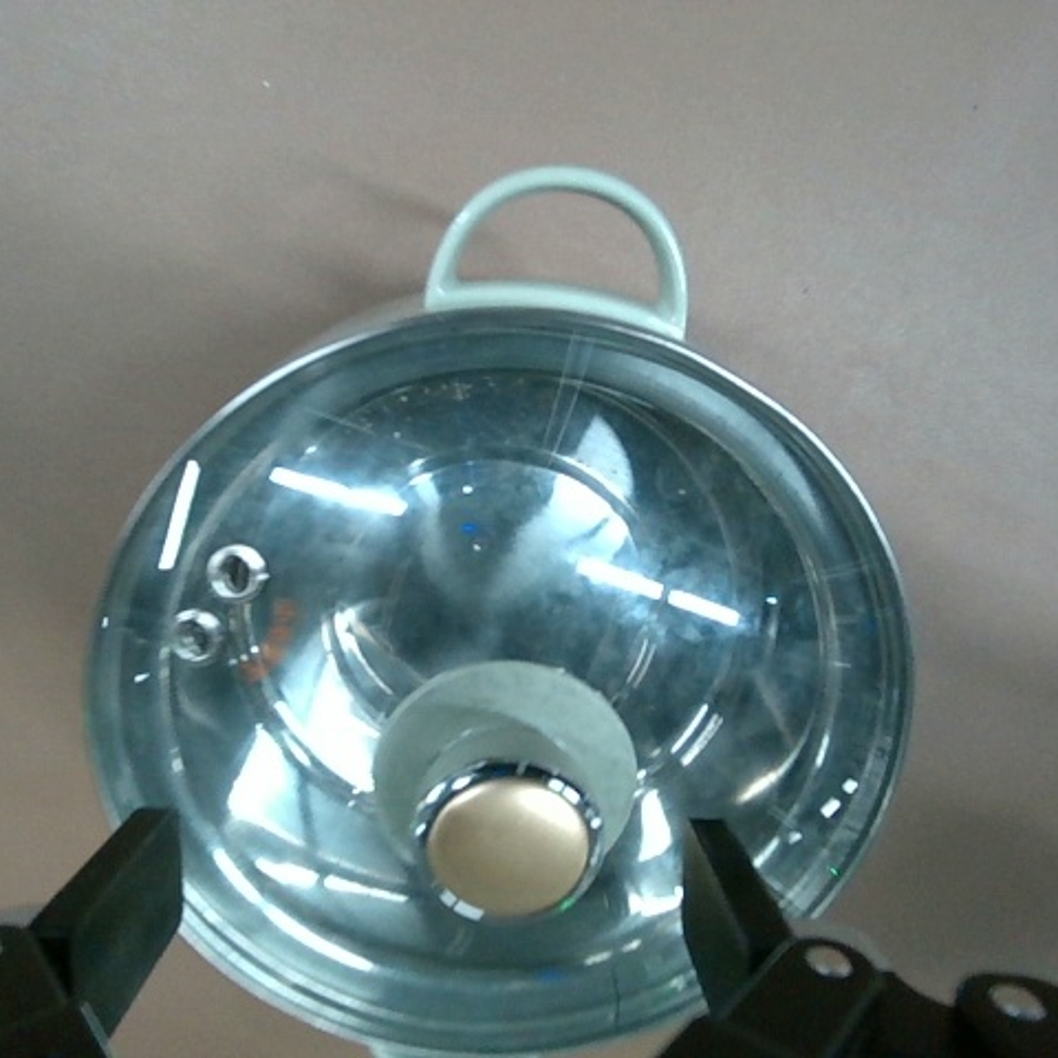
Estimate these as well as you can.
I'd like to know the width of the copper-coloured knob @ (503, 838). Report lengths in mm. -> Approx. 37 millimetres.
Tell me how far into the scene the copper-coloured knob @ (503, 838) sits, measured from the camera. Report lengths in mm. -> Approx. 192 millimetres.
